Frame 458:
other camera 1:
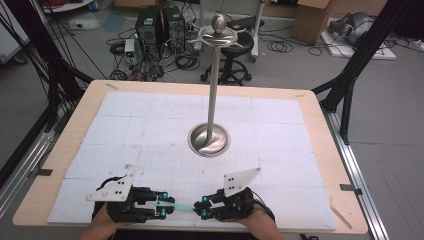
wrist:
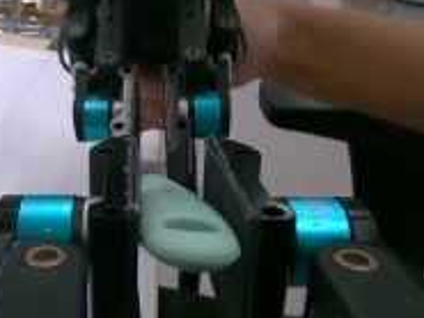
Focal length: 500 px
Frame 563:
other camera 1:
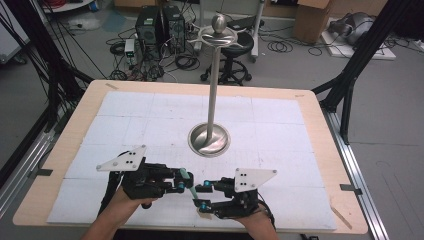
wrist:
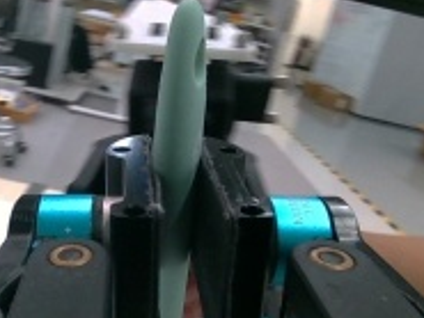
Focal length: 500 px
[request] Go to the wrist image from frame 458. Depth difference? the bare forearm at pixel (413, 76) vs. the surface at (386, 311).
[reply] Approximately 28 cm.
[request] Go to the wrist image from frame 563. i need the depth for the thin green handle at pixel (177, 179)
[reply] Approximately 10 cm.
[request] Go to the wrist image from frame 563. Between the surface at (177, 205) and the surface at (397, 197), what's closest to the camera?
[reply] The surface at (177, 205).
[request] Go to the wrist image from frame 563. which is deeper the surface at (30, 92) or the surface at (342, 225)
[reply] The surface at (30, 92).
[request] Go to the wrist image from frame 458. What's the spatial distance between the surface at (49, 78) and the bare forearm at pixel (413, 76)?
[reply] Approximately 30 cm.
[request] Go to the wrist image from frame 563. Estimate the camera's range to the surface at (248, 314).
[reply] Approximately 8 cm.
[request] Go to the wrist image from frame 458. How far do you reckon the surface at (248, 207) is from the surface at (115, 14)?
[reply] Approximately 14 cm.
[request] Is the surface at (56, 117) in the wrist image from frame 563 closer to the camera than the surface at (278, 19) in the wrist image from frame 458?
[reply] No.
